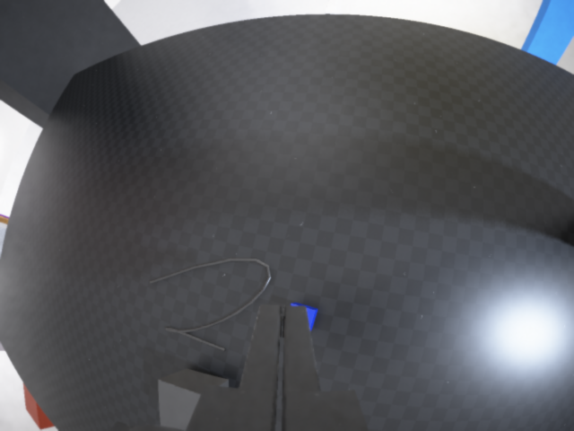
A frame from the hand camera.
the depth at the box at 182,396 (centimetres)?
21.9
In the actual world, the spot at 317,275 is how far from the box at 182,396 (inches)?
8.3
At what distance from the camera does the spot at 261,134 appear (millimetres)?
364
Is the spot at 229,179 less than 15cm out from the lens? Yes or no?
no
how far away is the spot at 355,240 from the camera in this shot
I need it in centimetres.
29.2
